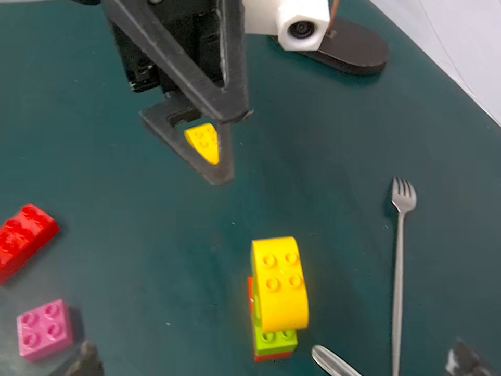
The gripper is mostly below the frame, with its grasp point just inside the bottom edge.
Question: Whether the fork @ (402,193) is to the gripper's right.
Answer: yes

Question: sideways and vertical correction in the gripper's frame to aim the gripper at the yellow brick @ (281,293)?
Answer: right by 0.9cm, down by 9.8cm

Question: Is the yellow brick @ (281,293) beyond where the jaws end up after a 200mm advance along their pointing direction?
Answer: no

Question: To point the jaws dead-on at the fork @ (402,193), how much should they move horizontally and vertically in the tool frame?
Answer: right by 16.1cm, down by 12.7cm

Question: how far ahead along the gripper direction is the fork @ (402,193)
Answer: 30.4cm

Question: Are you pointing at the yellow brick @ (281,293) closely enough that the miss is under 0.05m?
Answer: no

